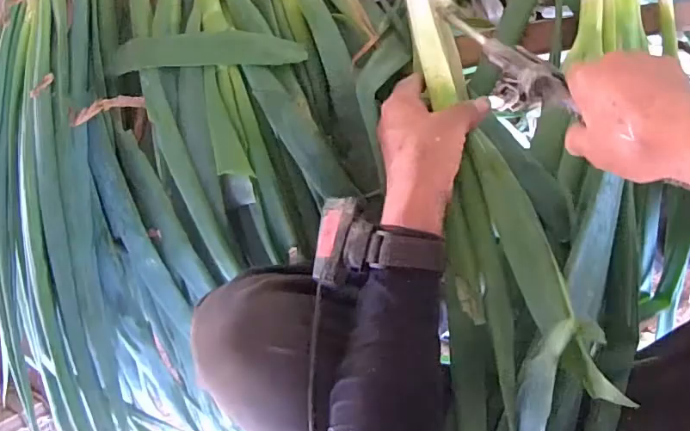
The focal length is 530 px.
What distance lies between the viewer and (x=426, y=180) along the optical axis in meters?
0.393

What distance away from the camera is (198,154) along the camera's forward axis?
1.773ft

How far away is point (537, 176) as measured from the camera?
1.640 feet

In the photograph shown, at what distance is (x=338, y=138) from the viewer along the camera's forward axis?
0.607m

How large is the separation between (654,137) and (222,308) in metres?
0.328

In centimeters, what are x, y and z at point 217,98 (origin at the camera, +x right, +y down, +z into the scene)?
(-14.0, -12.0, 55.1)

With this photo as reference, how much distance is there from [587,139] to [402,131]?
14.6 centimetres

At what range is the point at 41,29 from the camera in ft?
1.584

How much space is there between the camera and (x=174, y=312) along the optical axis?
0.557 m

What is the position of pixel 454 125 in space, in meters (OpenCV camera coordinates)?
(0.088, -0.072, 0.416)

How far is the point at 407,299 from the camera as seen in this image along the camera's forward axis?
14.91 inches

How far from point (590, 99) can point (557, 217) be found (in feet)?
0.570

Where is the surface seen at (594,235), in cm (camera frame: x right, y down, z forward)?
(20.2, 2.1, 39.9)

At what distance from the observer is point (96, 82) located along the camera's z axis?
52.6 centimetres

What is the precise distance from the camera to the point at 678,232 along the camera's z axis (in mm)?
551
